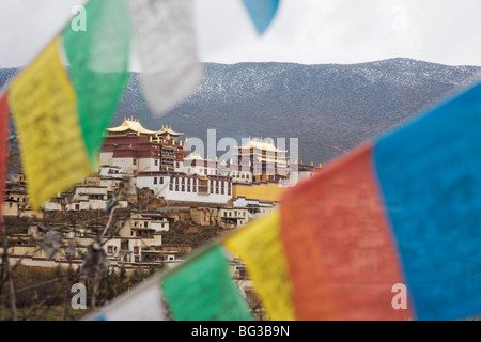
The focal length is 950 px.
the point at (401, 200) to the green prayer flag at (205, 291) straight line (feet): 2.0
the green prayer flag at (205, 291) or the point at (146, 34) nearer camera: green prayer flag at (205, 291)
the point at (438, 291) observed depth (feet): 7.9
